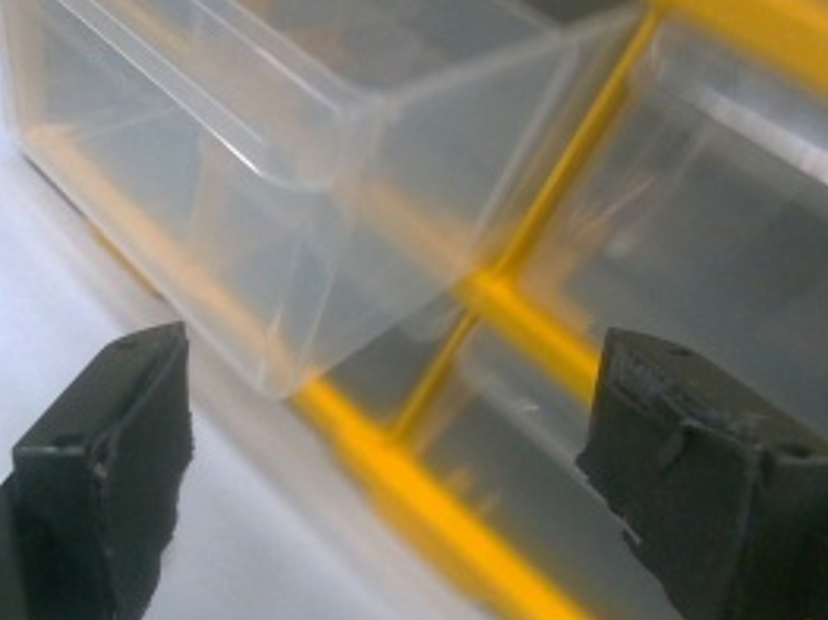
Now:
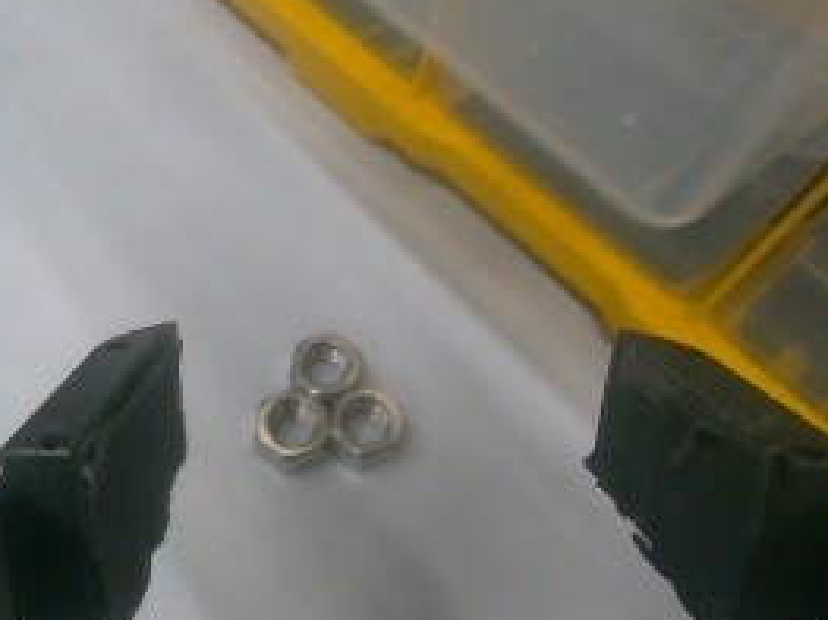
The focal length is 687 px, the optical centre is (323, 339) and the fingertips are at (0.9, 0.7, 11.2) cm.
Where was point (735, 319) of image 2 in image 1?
[418, 446]
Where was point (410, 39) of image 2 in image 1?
[181, 217]
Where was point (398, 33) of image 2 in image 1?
[172, 211]
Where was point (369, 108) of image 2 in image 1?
[151, 267]
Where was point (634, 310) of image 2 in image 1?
[347, 439]
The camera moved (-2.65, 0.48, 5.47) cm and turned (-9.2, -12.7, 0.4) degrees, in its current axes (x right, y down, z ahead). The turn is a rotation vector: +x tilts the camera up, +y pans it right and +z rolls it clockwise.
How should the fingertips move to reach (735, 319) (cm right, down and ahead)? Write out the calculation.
In image 1: (418, 446)
Lens distortion: small
Without the rotation = (418, 446) rotated by (9.2, 12.7, -0.4) degrees = (579, 336)
Parallax in x = 579 - 735 = -156 px
Pixels from centre = 579 - 323 = 256 px
Depth = (focal length × move right - pixels from centre × move ahead) / parallax = (687 × (-2.65) - 256 × 5.47) / (-156) = (-1820.55 - 1400.32) / (-156) = -3220.87 / (-156) = 20.6 cm
Right of the camera = (x - centre x) × depth / focal length = (735 - 323) × 20.6 / 687 = 12.4 cm
Down from the camera = (y - centre y) × depth / focal length = (319 - 339) × 20.6 / 687 = -0.6 cm
Offset = (right, down, depth) - fingertips = (12.4, -0.6, 20.6) - (0.9, 0.7, 11.2) = (11.5, -1.3, 9.4) cm
Would closing now pinch that exact spot? no
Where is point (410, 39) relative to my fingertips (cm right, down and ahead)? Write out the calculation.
In image 1: (181, 217)
Lens distortion: small
Without the rotation = (181, 217) rotated by (9.2, 12.7, -0.4) degrees = (332, 103)
Parallax in x = 332 - 410 = -78 px
Pixels from centre = 332 - 323 = 9 px
Depth = (focal length × move right - pixels from centre × move ahead) / parallax = (687 × (-2.65) - 9 × 5.47) / (-78) = (-1820.55 - 49.23) / (-78) = -1869.78 / (-78) = 24.0 cm
Right of the camera = (x - centre x) × depth / focal length = (410 - 323) × 24.0 / 687 = 3.0 cm
Down from the camera = (y - centre y) × depth / focal length = (39 - 339) × 24.0 / 687 = -10.5 cm
Offset = (right, down, depth) - fingertips = (3.0, -10.5, 24.0) - (0.9, 0.7, 11.2) = (2.1, -11.2, 12.8) cm
Would closing now pinch that exact spot? no
